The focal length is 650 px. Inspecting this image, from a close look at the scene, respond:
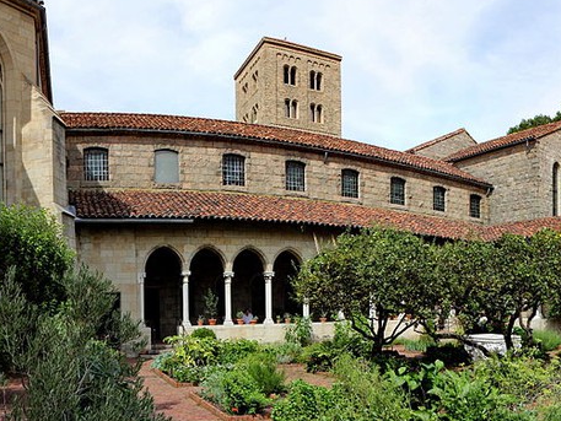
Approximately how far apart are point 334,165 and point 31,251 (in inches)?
681

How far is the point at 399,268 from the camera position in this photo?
1634cm

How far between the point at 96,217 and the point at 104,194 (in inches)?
112

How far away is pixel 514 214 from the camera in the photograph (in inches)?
1401

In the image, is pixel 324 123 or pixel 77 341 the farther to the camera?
pixel 324 123

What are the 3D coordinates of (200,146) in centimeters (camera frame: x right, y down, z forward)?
(-333, -269, 2762)

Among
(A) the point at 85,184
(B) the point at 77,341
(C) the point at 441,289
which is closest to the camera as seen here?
(B) the point at 77,341

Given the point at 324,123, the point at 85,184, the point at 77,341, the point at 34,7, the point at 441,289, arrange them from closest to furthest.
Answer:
the point at 77,341, the point at 441,289, the point at 34,7, the point at 85,184, the point at 324,123

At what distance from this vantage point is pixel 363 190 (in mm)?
31415

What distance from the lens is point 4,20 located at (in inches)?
740

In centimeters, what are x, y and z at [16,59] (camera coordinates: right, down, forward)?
(-751, -432, 1920)

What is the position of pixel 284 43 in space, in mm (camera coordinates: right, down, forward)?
(362, -14655, 56833)

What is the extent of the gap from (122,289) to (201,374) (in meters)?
8.23

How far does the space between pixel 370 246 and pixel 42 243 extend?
8174 millimetres

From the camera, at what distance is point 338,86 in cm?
6082

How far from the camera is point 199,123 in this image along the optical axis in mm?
28946

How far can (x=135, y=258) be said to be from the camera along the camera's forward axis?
78.2ft

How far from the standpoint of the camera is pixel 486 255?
1768cm

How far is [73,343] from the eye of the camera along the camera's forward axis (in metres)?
6.48

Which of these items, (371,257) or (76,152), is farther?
(76,152)

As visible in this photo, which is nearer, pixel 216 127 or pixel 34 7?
pixel 34 7

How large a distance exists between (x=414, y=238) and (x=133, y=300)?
1104 centimetres

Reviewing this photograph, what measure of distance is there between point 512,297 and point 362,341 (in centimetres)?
523
